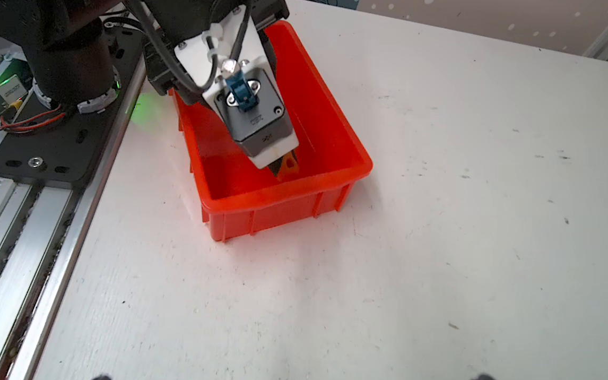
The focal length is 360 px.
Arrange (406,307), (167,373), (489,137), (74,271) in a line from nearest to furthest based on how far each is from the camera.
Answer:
(167,373) < (74,271) < (406,307) < (489,137)

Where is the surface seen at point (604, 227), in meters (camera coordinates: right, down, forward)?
(0.315, 0.037, 0.384)

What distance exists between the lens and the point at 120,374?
21.8cm

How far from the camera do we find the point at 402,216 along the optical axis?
335 millimetres

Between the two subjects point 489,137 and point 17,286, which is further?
point 489,137

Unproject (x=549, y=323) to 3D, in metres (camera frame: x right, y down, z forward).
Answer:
(0.204, 0.104, 0.304)

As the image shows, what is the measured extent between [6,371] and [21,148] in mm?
156

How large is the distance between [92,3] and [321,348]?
27.4 cm

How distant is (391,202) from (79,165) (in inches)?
10.66

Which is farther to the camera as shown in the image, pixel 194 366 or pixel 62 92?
pixel 62 92

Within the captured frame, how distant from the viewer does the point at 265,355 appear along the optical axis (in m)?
0.242

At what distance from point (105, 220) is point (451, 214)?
30.6cm

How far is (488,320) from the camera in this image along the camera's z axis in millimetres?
293

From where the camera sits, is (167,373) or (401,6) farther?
(401,6)

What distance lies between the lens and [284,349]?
0.811ft

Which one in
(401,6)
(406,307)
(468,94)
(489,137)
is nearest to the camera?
(406,307)

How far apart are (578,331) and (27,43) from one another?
1.559 ft

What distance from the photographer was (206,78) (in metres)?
0.208

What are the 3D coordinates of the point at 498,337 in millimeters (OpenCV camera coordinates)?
(154, 109, 287)

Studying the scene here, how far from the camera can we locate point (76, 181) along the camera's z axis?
273mm

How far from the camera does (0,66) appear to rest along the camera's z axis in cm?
31.9

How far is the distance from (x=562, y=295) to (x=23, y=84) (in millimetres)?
512

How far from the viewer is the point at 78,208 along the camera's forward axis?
0.900 ft
